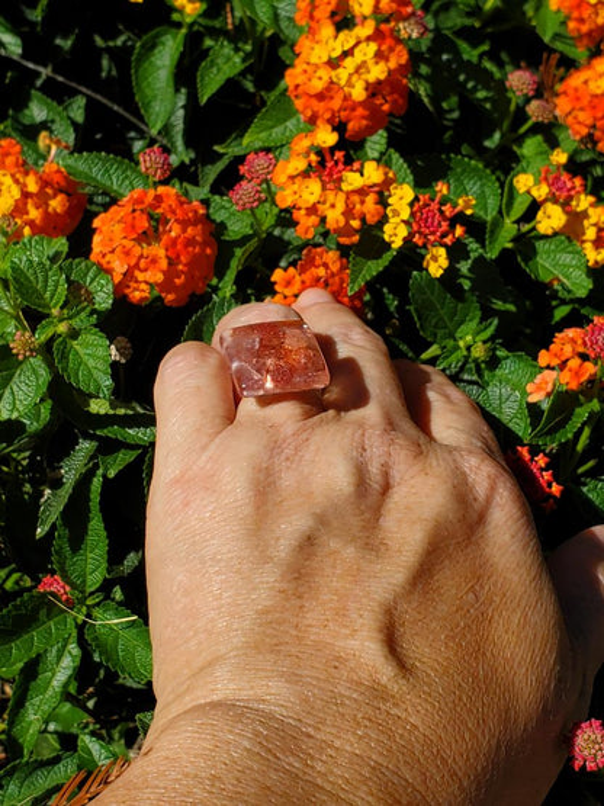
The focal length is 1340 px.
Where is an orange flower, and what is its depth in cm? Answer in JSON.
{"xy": [156, 246], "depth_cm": 32.3}
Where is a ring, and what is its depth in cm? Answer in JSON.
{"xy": [275, 357], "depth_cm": 27.8}
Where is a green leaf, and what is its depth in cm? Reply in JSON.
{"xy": [41, 691], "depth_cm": 32.7}
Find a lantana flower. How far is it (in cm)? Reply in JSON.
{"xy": [350, 74], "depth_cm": 32.8}
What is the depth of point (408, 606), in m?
0.262
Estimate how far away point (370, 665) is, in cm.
25.3
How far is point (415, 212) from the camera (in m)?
0.328
